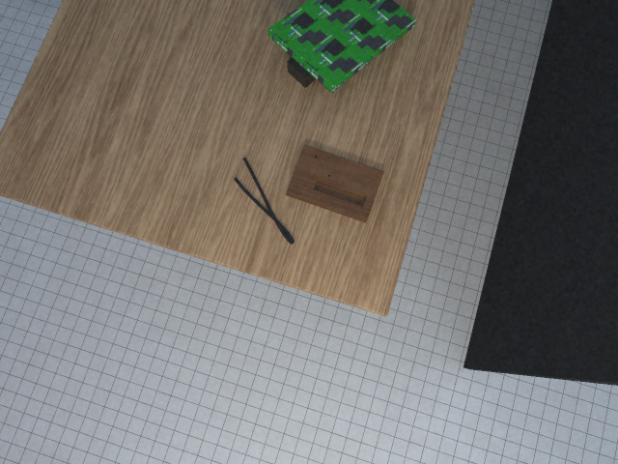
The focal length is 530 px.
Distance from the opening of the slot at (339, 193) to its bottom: 0.9 cm
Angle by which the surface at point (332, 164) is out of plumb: 90 degrees
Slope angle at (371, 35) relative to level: 12 degrees
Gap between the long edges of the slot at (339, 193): 2.0 cm
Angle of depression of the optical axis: 77 degrees
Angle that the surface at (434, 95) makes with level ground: 0 degrees
